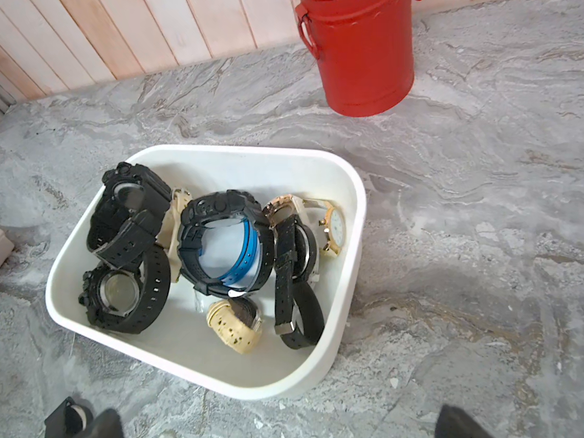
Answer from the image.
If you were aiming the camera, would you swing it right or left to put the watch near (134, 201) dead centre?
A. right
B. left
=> B
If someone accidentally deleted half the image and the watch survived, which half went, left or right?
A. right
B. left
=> A
